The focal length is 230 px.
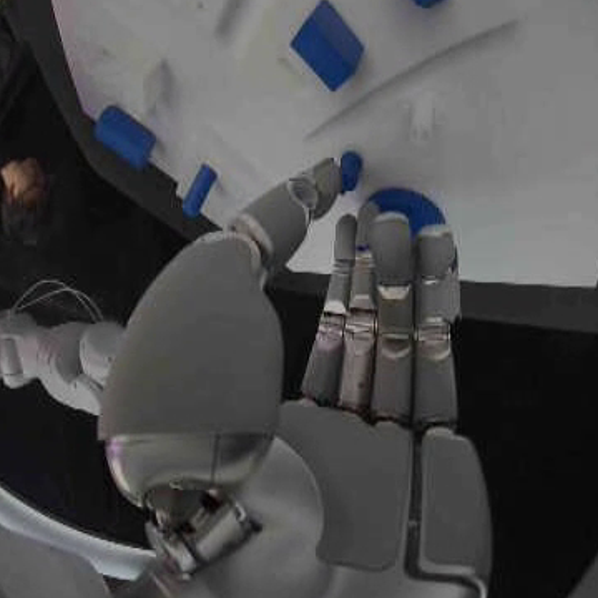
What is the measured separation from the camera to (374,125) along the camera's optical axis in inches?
4.17

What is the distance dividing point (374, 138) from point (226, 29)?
9.5 cm

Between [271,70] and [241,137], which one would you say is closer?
[271,70]

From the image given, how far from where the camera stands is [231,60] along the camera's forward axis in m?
0.10

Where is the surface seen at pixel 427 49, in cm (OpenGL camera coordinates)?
(5.2, 7.8, -5.9)

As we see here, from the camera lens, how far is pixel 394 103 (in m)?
0.09

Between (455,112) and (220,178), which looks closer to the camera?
(455,112)

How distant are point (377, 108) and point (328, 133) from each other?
0.04 m

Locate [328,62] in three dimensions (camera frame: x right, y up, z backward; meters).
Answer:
(0.010, 0.064, -0.060)

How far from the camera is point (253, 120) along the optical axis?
0.432 ft

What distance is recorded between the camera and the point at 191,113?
142 mm

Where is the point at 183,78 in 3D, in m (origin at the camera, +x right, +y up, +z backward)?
(-0.079, 0.119, -0.114)

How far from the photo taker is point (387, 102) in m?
0.09

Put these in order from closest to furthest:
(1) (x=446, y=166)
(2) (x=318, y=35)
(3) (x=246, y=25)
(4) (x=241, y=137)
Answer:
(2) (x=318, y=35), (3) (x=246, y=25), (1) (x=446, y=166), (4) (x=241, y=137)

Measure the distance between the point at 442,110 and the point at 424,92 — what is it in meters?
0.01

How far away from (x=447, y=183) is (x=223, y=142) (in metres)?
0.16

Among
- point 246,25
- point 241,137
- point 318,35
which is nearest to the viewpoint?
point 318,35

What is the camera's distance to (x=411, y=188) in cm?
13.1

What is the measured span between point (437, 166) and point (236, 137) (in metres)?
0.14

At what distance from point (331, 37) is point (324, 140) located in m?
0.07

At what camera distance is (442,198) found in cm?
12.5

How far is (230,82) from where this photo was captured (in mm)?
109

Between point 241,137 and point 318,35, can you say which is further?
point 241,137
